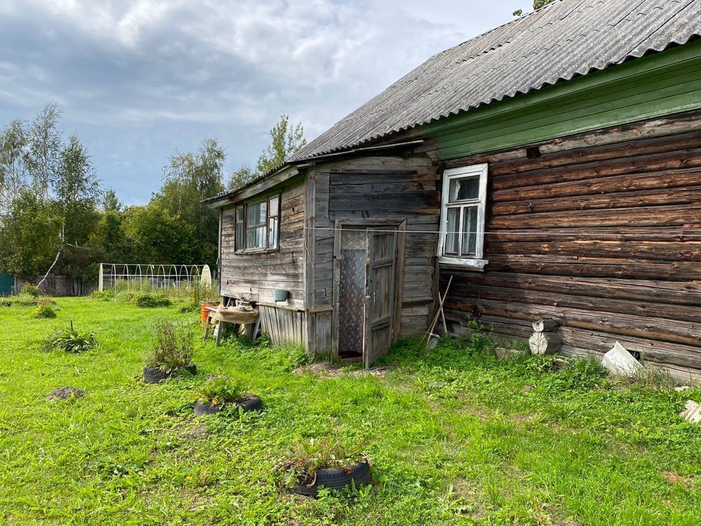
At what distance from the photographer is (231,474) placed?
147 inches

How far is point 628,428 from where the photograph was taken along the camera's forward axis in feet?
14.1

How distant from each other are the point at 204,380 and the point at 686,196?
6.48m

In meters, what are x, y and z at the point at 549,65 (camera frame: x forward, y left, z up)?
(6.69, -2.94, 2.91)

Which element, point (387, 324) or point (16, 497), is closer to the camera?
point (16, 497)

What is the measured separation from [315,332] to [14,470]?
4.34 m

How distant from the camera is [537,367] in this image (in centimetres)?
606

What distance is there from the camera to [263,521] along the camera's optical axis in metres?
3.07

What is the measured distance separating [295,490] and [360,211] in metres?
5.00

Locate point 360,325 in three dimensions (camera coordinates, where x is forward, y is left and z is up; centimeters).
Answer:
(866, -20, -118)

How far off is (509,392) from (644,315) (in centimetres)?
192

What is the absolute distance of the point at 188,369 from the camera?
6.72 m

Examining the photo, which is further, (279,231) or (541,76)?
(279,231)

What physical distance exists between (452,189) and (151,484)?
6212mm

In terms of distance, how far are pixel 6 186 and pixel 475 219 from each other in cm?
2884

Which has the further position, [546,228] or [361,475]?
[546,228]

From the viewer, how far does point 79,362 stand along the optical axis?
7750mm

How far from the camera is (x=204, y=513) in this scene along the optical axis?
3.23 metres

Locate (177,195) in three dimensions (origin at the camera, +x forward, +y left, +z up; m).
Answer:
(33.31, 12.48, 4.88)

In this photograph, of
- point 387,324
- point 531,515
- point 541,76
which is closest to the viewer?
point 531,515

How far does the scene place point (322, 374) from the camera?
22.6 ft

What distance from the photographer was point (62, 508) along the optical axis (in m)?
3.33

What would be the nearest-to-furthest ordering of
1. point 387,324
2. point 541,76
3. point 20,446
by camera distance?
point 20,446 < point 541,76 < point 387,324
